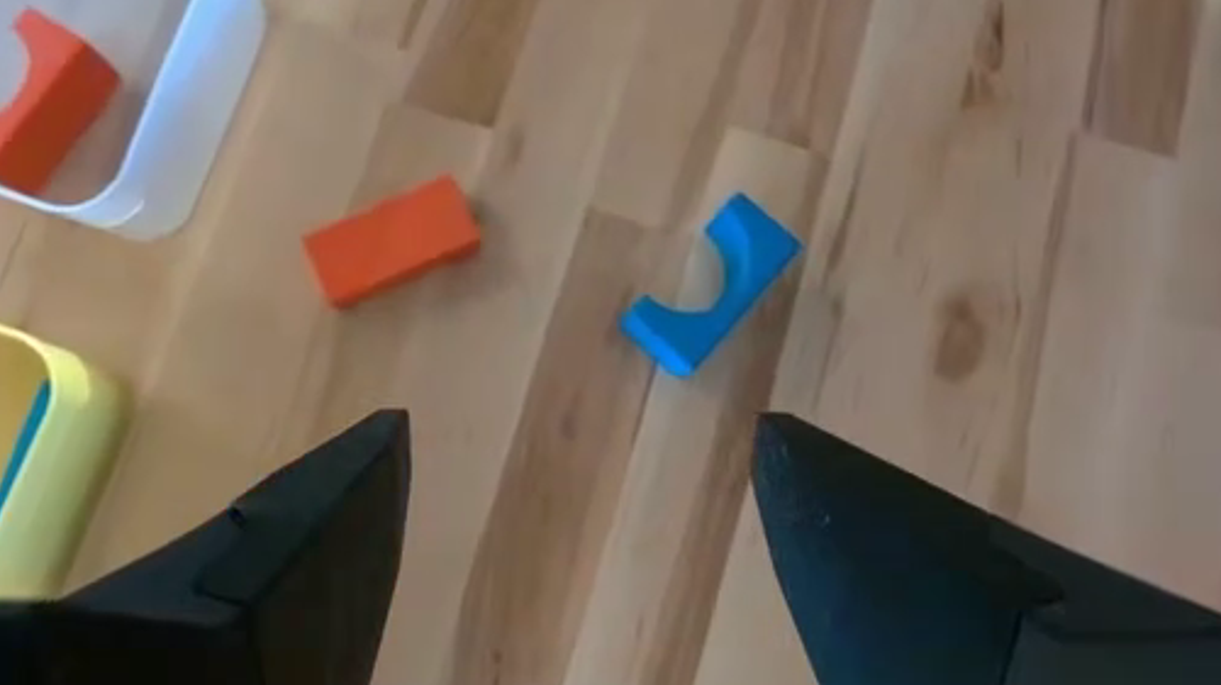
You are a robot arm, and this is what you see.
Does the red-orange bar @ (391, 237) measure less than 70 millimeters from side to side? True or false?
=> true
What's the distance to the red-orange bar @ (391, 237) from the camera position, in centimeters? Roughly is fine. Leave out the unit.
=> 29
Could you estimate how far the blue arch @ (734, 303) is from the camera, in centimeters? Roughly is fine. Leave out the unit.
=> 27
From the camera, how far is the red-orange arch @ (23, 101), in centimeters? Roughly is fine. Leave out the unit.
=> 28
